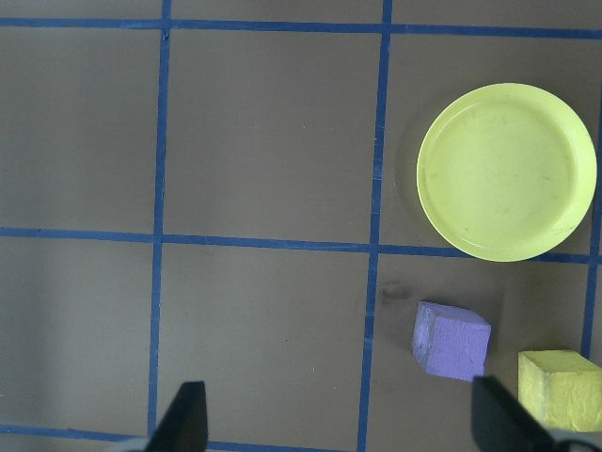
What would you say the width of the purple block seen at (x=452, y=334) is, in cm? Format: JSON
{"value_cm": 7.7}

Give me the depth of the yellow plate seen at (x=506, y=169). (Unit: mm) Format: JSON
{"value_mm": 467}

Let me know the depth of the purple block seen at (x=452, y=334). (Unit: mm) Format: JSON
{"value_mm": 421}

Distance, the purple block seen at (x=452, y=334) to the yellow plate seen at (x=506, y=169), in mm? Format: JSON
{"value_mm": 188}

